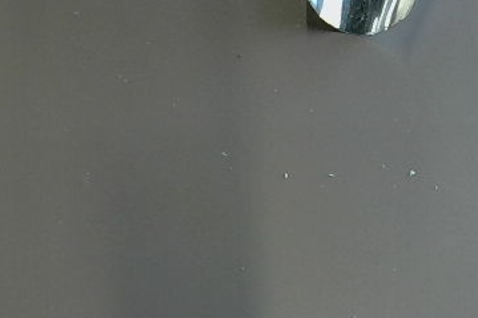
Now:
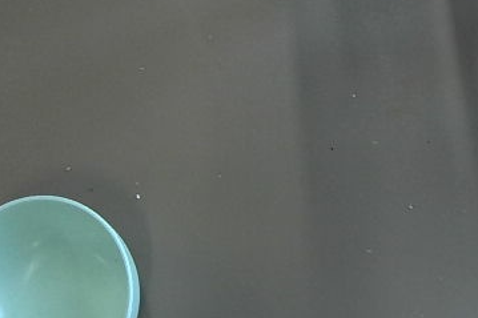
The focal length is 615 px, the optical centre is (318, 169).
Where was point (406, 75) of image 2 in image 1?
out of view
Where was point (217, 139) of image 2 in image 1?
out of view
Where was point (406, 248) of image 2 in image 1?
[116, 10]
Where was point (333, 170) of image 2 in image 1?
out of view
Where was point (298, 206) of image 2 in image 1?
out of view
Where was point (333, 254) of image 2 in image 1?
[39, 15]
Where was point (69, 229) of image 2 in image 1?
out of view
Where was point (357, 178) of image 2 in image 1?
out of view
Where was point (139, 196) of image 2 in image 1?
out of view
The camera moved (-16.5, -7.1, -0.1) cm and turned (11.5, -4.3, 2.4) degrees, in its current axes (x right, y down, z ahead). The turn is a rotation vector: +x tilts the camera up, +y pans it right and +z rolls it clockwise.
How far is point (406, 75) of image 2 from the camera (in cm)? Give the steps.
Same point in image 1: out of view, so can't triangulate
Depth by eye ≈ 45.6 cm
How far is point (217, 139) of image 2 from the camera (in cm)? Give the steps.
Same point in image 1: out of view, so can't triangulate
Depth by eye ≈ 46.2 cm
